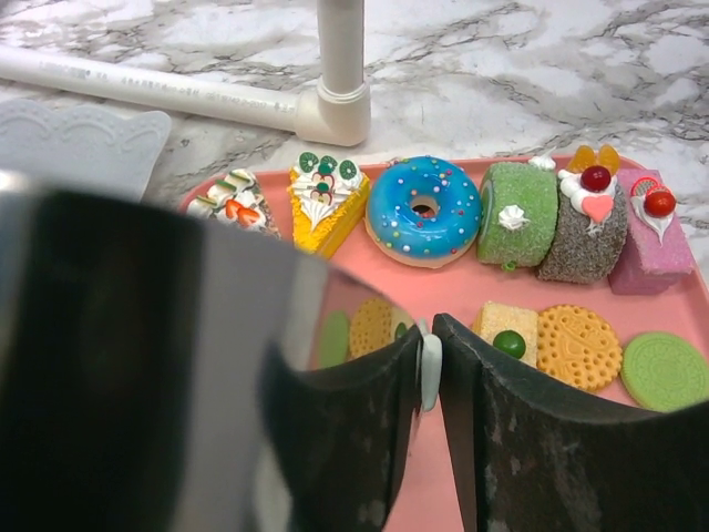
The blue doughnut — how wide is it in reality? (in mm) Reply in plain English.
The blue doughnut has a width of 64 millimetres.

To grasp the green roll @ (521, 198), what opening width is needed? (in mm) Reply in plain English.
Measured across, the green roll @ (521, 198) comes to 38 millimetres.

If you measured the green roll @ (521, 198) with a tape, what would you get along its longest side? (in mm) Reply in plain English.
The span of the green roll @ (521, 198) along its longest direction is 57 millimetres.

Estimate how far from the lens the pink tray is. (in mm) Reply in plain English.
The camera's distance to the pink tray comes out to 255 millimetres.

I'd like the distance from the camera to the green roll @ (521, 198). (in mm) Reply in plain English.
From the look of it, the green roll @ (521, 198) is 226 millimetres from the camera.

